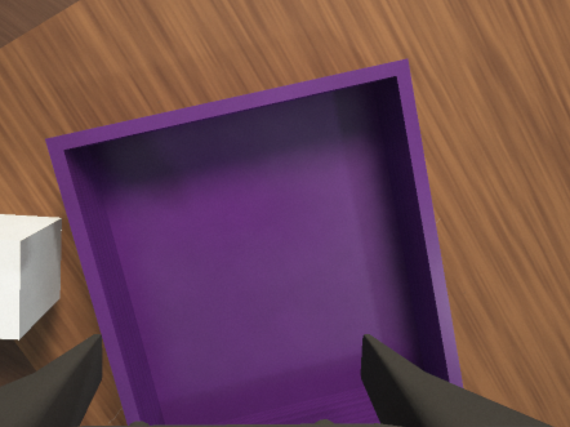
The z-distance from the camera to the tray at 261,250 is 21 centimetres.
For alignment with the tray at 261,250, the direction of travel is right.
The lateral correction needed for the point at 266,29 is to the right.
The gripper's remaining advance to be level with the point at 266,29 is 8 centimetres.
